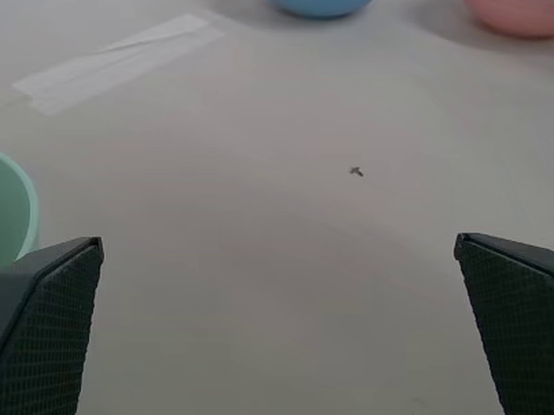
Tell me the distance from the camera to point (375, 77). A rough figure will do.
399 millimeters.
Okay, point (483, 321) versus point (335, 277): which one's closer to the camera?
Point (483, 321).
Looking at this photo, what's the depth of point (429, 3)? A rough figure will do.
508 millimeters.
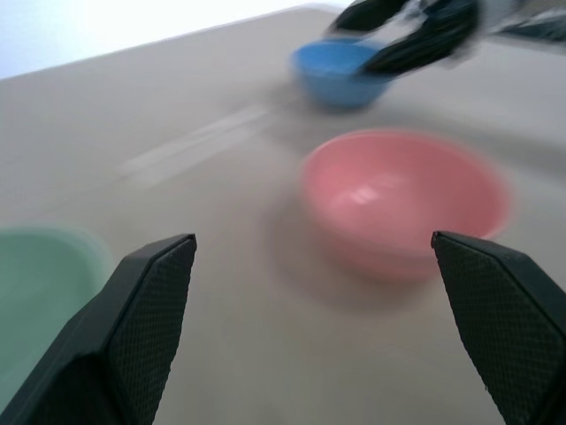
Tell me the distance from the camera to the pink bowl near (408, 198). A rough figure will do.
290 millimeters.
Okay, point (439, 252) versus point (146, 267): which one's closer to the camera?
Point (146, 267).
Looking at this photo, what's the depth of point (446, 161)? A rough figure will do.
266 millimeters.
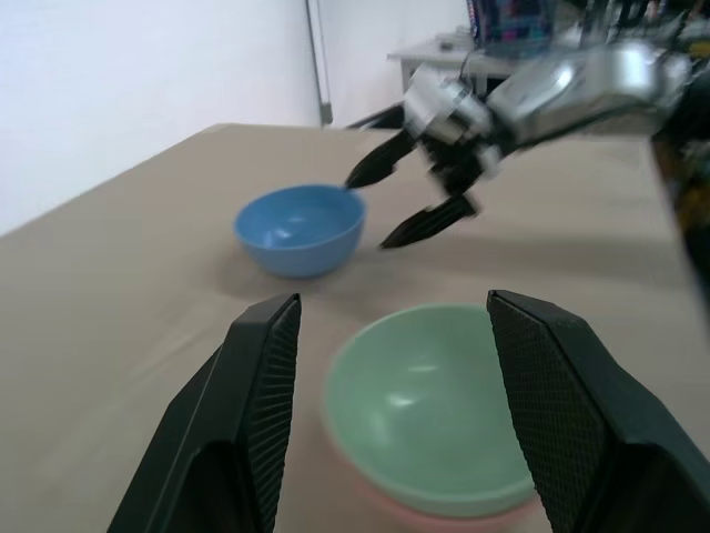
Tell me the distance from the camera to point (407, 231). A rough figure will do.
389 millimeters.
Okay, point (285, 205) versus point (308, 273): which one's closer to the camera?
Point (308, 273).
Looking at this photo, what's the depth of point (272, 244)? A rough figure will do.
474 millimeters.
